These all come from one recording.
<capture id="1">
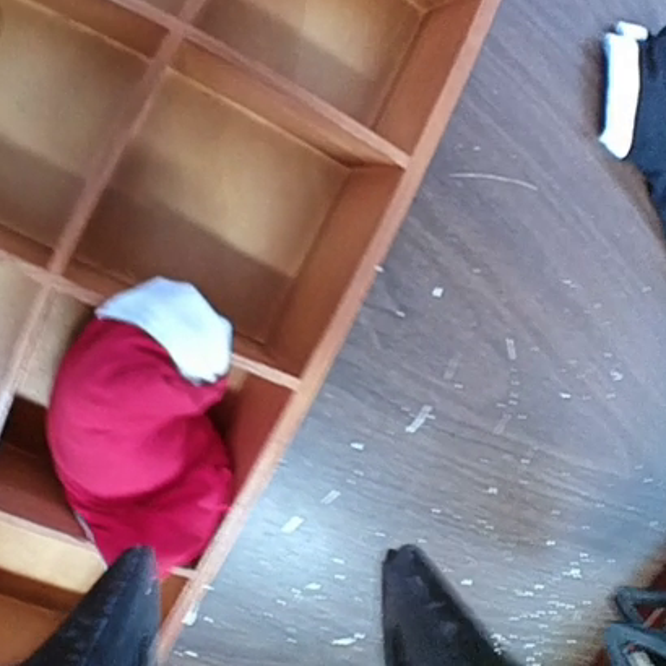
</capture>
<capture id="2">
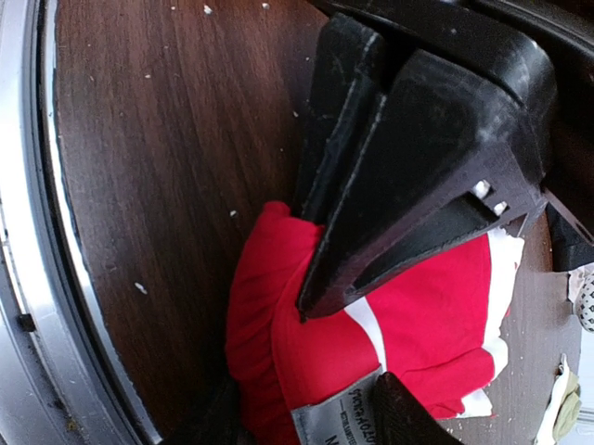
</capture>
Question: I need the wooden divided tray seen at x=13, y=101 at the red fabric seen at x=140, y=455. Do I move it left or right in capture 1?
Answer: right

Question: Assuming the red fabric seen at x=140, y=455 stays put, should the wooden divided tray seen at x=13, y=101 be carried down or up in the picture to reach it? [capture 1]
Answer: down

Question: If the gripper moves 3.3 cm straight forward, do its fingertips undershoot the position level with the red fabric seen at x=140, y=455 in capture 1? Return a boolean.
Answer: true

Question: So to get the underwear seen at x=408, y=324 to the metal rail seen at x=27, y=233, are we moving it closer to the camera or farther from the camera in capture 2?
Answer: closer

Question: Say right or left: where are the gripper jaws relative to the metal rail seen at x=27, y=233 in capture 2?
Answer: right

